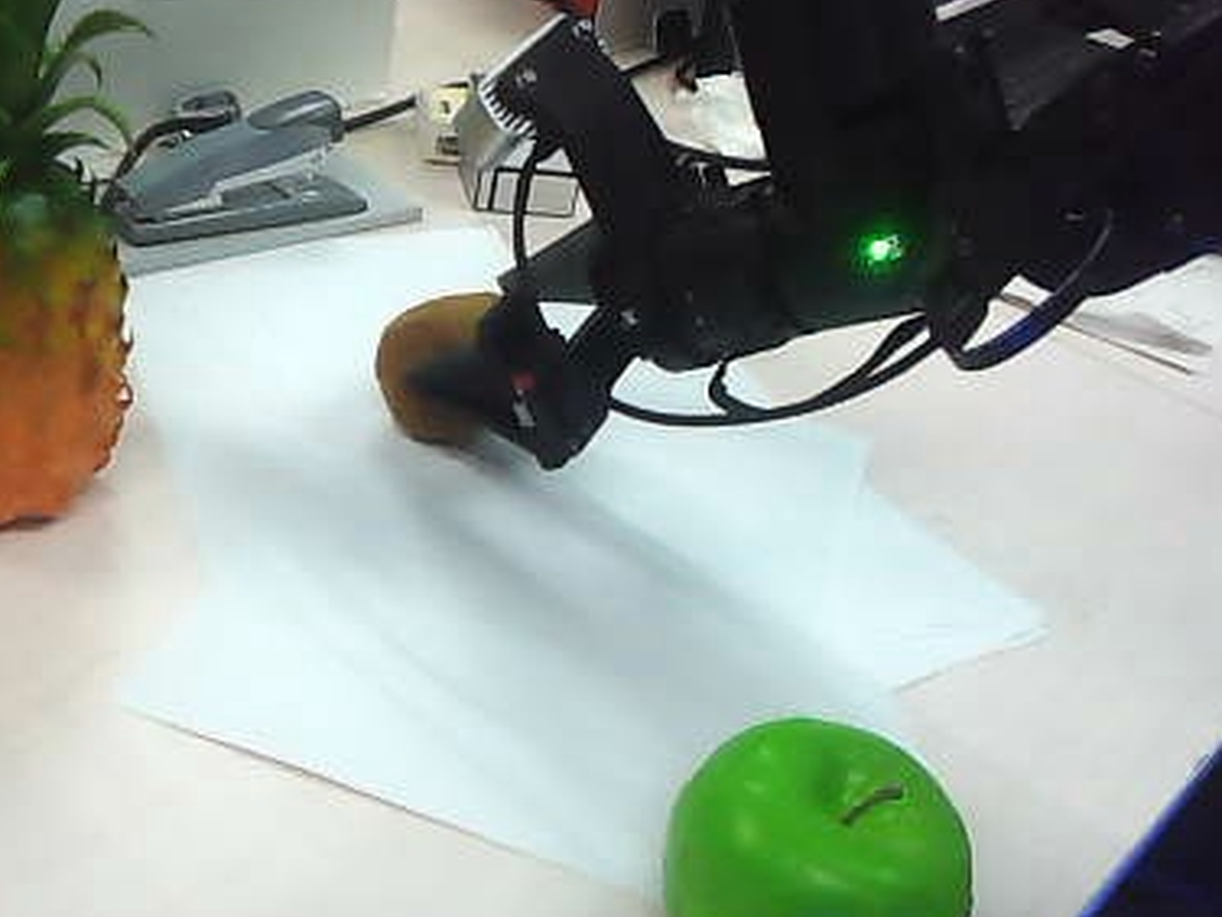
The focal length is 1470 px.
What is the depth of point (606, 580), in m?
0.551
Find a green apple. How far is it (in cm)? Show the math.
Pixel: (817, 892)
Edge pixels: (664, 879), (970, 879)
Size in the image = 970 - 664 = 306 px
Real size ≈ 7.7 cm
Depth = focal length * real size / size in the image = 1470 * 7.7 / 306 = 37.0 cm
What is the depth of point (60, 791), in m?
0.427
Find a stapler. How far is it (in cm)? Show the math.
Pixel: (238, 177)
Edge pixels: (215, 129), (242, 229)
Size in the image = sqrt((242 - 215)^2 + (229 - 129)^2) = 104 px
Real size ≈ 4.9 cm
Depth = focal length * real size / size in the image = 1470 * 4.9 / 104 = 69.3 cm
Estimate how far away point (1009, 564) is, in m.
0.603
